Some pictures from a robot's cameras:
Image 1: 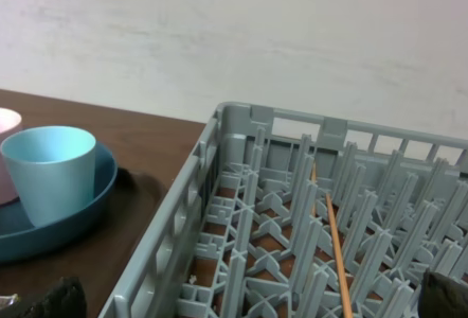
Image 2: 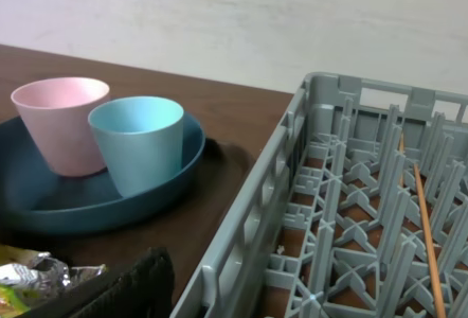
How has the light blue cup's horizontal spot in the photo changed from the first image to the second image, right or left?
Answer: Right
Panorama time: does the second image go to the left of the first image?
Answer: Yes
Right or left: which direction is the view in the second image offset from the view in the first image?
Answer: Left
